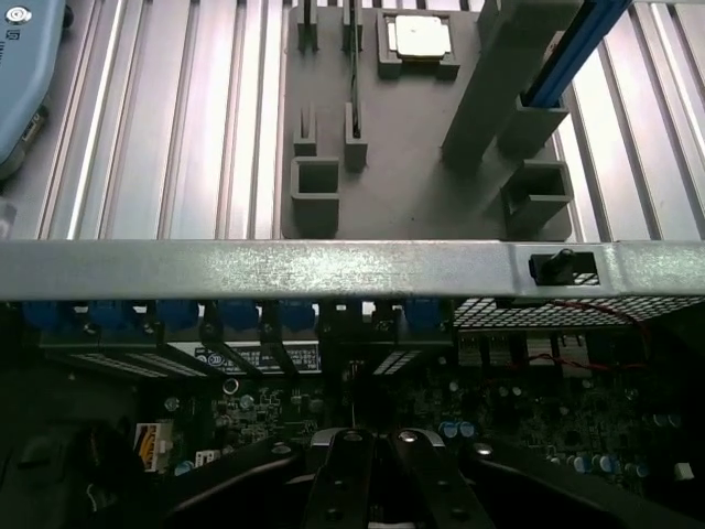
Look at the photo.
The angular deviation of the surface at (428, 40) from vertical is 87 deg.
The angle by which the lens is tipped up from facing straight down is 21 deg.
